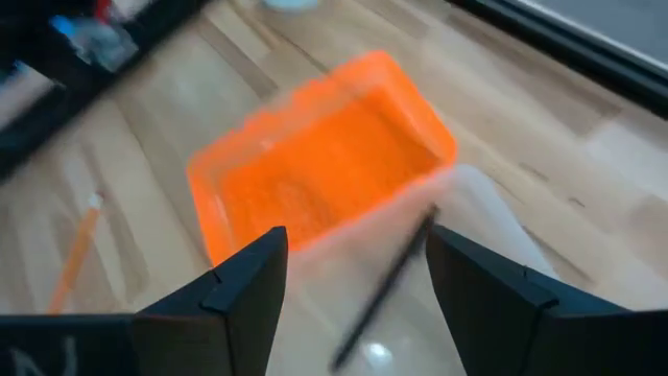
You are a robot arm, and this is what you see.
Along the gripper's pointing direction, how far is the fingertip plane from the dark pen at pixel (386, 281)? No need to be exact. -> 12cm
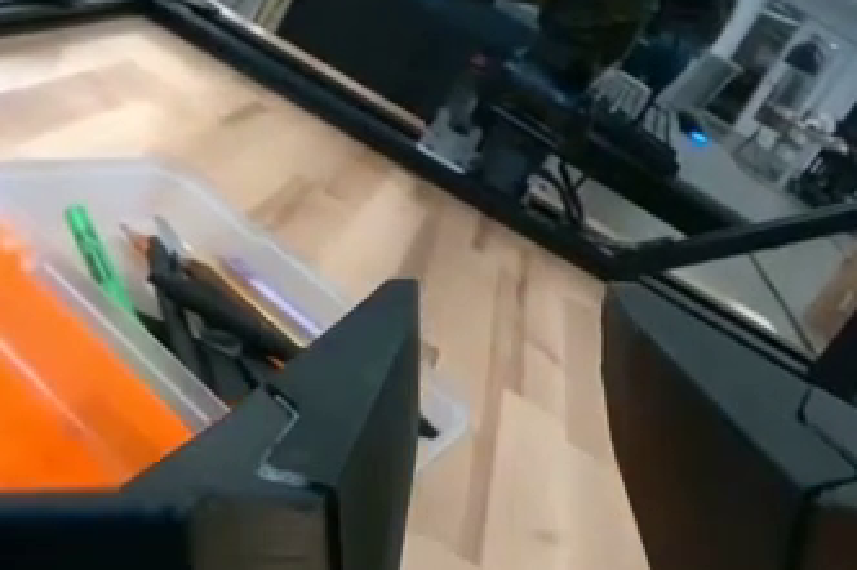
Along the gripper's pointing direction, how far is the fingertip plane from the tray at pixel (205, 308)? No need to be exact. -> 24cm
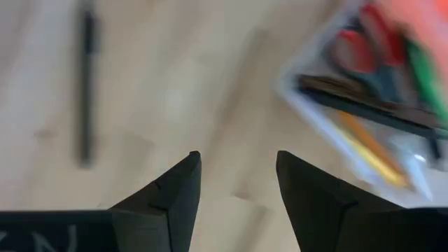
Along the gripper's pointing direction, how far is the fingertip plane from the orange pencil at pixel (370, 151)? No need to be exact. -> 9cm
